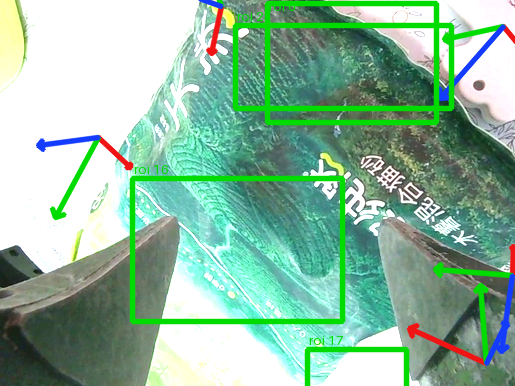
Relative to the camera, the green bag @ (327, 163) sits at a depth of 17 centimeters.
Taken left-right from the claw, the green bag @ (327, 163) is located 2 centimeters right.
